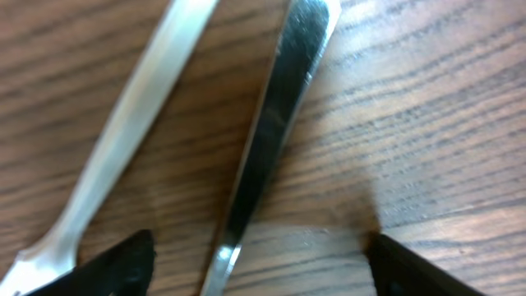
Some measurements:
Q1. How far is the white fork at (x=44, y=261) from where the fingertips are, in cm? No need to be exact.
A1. 8 cm

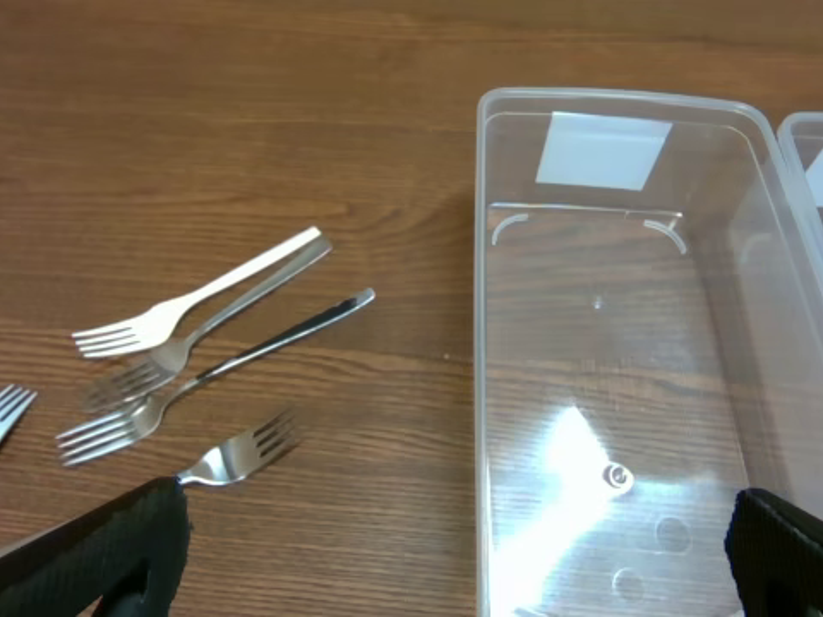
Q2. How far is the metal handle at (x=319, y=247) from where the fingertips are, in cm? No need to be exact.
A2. 33 cm

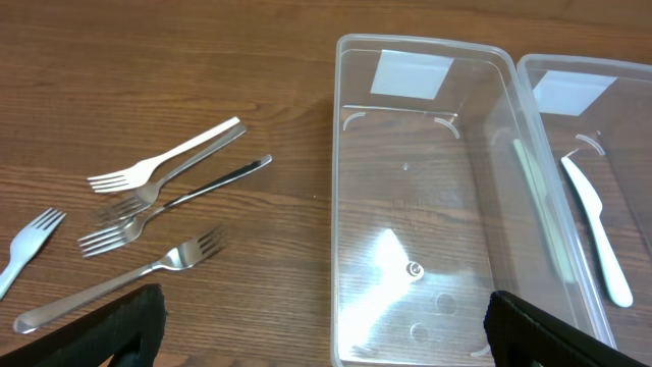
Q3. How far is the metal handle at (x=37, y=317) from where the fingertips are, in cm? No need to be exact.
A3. 32 cm

